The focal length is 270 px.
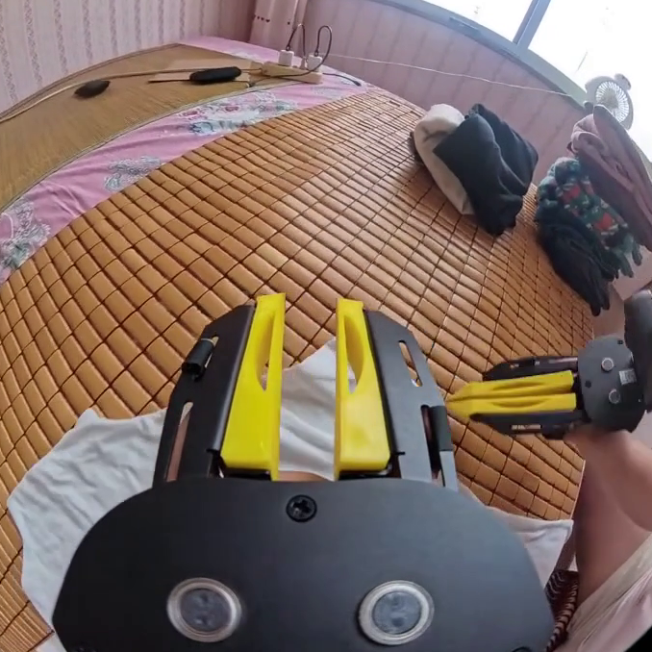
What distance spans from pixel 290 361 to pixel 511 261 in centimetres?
42.0

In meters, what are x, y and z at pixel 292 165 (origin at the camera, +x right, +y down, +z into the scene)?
(-0.051, -0.254, 0.381)

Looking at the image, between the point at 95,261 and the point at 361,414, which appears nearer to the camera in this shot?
the point at 361,414

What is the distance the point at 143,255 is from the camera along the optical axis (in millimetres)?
254

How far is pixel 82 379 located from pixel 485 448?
0.41m

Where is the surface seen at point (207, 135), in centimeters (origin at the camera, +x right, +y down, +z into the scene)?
(-20.9, -33.4, 37.3)

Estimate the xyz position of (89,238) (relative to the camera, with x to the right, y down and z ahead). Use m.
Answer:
(-0.289, -0.099, 0.241)

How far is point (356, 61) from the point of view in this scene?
92.6cm

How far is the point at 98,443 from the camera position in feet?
0.55

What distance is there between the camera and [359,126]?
499 millimetres

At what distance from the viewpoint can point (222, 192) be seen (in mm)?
320

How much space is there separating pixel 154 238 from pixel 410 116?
2.459ft

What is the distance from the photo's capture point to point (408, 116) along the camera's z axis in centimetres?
60.4

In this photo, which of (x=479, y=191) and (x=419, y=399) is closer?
(x=419, y=399)

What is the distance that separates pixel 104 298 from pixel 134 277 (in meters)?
0.04

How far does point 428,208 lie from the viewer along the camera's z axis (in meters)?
0.41

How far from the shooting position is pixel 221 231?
29.3 centimetres

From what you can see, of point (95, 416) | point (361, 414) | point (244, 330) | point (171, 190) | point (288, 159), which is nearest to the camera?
point (361, 414)

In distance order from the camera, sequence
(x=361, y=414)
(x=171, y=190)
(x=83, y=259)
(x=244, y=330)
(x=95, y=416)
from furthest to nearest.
(x=171, y=190), (x=83, y=259), (x=95, y=416), (x=244, y=330), (x=361, y=414)

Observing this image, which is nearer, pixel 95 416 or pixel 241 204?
pixel 95 416

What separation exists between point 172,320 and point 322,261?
17.7cm

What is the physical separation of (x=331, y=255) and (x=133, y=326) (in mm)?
231

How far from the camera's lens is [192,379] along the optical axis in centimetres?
7.9
